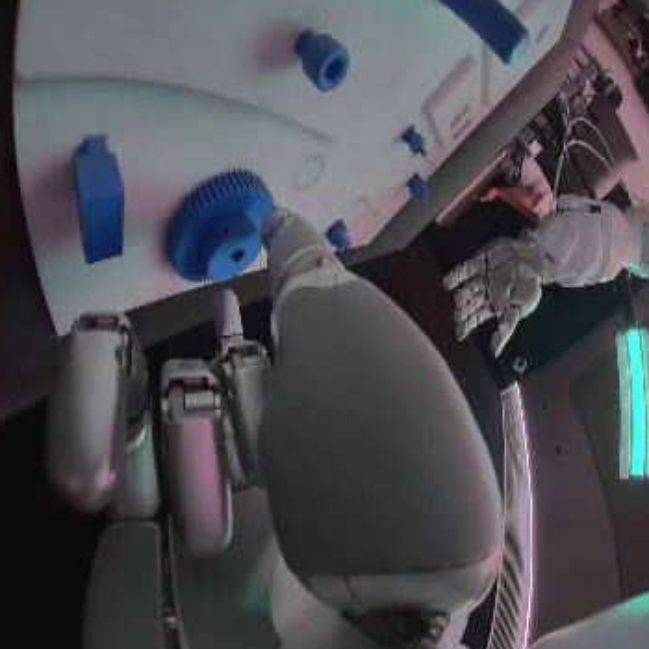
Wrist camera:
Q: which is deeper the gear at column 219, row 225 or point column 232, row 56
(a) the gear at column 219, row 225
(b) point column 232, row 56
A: a
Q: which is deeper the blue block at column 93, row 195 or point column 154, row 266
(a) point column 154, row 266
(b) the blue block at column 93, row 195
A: a
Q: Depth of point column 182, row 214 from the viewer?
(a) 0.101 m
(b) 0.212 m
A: a
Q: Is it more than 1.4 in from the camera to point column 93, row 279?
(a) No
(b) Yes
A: b
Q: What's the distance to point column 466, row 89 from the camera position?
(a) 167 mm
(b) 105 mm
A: a
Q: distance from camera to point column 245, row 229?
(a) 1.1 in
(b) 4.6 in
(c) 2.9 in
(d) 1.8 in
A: b
